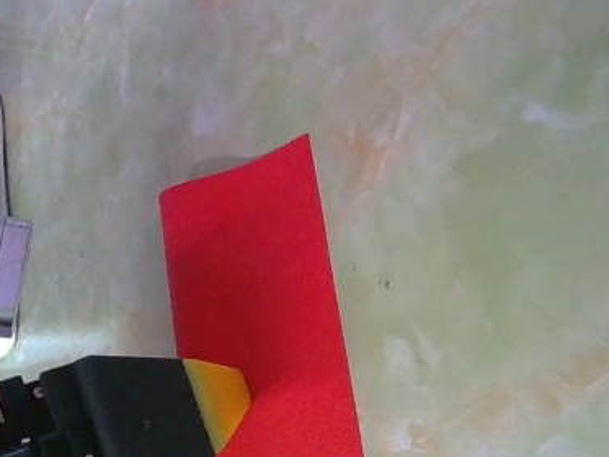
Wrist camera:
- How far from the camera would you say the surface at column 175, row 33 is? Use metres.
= 0.336
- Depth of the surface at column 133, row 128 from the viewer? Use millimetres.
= 375
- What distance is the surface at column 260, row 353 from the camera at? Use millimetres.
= 268
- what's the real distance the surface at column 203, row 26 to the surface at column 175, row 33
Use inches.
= 1.2
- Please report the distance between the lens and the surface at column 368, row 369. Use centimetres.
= 21.9
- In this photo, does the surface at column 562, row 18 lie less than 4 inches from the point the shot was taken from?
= Nope
